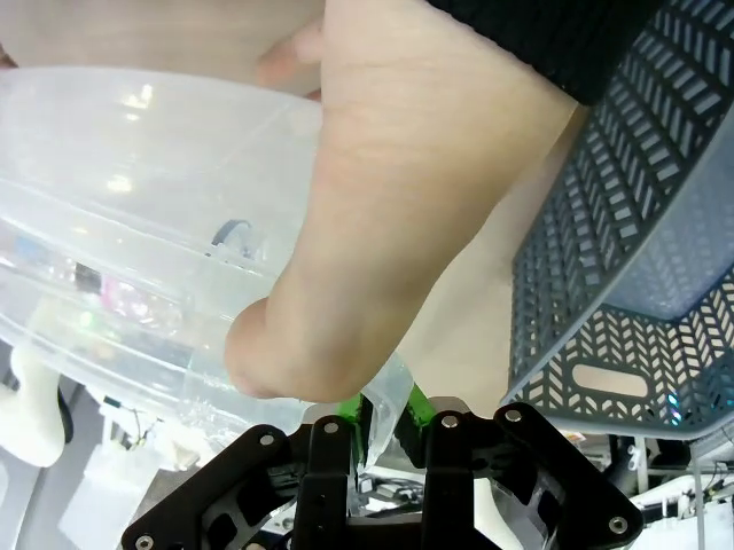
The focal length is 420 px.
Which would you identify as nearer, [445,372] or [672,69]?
[672,69]

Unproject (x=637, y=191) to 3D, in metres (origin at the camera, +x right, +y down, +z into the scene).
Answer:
(0.124, -0.042, 0.161)

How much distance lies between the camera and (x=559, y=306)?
0.216 m

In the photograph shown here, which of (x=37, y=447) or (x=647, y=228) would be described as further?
(x=37, y=447)

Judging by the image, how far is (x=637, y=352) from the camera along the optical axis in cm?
31.7

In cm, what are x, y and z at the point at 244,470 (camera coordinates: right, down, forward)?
(-3.2, 4.9, 10.0)

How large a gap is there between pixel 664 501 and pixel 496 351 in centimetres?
139.9

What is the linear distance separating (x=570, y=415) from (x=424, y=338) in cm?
18.6

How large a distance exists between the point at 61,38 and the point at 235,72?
160 mm

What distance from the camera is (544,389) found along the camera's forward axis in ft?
0.926

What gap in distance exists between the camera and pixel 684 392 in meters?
0.292

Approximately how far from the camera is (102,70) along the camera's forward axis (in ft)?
0.787

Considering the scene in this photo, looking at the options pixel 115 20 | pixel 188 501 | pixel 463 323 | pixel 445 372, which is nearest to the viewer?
pixel 188 501

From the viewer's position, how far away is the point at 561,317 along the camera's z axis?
8.20 inches

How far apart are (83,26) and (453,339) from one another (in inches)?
17.32

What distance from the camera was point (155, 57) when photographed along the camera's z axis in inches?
9.19

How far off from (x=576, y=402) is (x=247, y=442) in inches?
10.18

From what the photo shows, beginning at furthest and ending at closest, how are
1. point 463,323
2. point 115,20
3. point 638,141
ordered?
1. point 463,323
2. point 115,20
3. point 638,141

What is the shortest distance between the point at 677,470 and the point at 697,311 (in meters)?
1.373

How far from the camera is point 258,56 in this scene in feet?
0.751

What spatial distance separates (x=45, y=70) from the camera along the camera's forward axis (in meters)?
0.237

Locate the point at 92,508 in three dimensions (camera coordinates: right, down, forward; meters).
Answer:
(-0.898, 0.731, 1.010)
